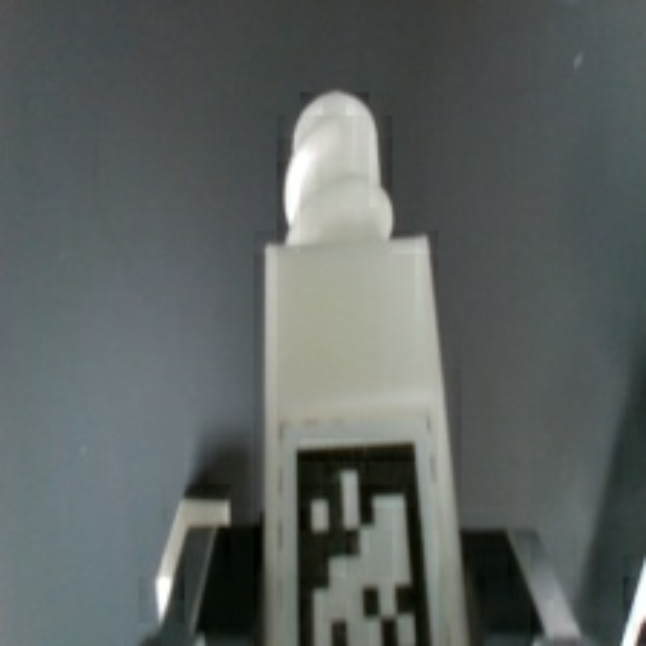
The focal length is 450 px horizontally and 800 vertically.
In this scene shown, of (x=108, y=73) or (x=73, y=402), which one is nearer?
(x=108, y=73)

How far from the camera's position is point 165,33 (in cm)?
16.4

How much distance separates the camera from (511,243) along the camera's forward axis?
176mm

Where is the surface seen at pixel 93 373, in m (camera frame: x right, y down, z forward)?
(-0.097, 0.013, 0.191)

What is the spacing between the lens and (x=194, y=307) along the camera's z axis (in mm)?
184

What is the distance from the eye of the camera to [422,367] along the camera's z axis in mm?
78

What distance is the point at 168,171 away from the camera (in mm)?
173

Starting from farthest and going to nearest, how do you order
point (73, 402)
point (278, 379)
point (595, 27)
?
point (73, 402), point (595, 27), point (278, 379)

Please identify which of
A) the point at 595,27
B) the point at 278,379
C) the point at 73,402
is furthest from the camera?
the point at 73,402

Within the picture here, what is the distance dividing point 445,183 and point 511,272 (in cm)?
3.4

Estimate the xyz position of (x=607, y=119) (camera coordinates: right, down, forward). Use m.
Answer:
(0.102, -0.041, 0.167)

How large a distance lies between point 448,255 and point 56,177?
15.1 cm

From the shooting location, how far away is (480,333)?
7.24 inches

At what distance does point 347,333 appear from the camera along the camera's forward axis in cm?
8.0

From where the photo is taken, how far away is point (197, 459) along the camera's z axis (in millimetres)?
198

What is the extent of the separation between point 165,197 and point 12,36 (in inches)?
2.41

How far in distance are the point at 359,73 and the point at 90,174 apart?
104 mm

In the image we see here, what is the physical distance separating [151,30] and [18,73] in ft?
0.166

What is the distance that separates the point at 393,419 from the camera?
76mm

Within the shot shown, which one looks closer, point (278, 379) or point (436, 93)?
point (278, 379)

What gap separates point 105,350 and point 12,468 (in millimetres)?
57

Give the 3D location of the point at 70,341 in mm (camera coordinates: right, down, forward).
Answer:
(-105, 6, 188)

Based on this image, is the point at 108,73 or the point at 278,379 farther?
the point at 108,73
